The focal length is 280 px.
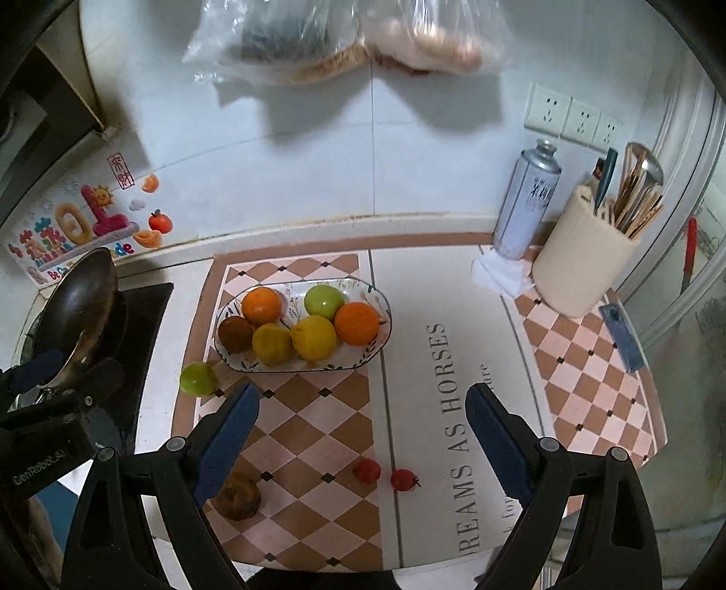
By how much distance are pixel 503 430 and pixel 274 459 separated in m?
0.327

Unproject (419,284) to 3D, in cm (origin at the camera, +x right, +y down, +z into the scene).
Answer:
(9.8, -4.1, 46.6)

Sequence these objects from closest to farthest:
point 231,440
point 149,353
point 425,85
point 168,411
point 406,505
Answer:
point 231,440 → point 406,505 → point 425,85 → point 168,411 → point 149,353

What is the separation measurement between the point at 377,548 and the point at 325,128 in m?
0.573

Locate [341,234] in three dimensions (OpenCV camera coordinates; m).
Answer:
(-0.037, -0.142, 0.524)

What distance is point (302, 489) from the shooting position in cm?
29.3

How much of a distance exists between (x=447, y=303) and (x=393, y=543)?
0.364 meters

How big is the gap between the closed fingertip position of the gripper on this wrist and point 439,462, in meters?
0.256

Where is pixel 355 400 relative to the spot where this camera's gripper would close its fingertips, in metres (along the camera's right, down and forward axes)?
(-0.008, 0.086, 0.231)

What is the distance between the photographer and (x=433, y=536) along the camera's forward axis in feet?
0.819

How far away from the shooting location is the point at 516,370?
1.210ft

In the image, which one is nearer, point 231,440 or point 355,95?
point 231,440

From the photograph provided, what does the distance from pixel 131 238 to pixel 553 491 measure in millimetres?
728

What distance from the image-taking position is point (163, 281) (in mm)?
505

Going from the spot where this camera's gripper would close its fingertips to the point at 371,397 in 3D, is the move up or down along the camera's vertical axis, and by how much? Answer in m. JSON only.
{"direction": "down", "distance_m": 0.082}

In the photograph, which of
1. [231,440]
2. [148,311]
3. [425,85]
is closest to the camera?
[231,440]

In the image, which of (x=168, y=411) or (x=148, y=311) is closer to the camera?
(x=168, y=411)

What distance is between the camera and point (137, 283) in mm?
510

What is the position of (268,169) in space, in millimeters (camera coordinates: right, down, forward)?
(-152, -228, 403)

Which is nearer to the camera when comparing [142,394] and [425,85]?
[425,85]

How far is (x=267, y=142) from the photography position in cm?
36.2

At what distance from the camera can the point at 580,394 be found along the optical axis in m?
0.332

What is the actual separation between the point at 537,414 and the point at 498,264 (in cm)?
27.8

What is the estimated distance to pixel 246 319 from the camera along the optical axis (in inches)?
15.57

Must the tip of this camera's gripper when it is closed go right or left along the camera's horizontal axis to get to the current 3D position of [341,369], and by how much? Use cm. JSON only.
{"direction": "left", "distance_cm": 2.7}

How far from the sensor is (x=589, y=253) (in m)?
0.314

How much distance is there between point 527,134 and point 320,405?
1.811ft
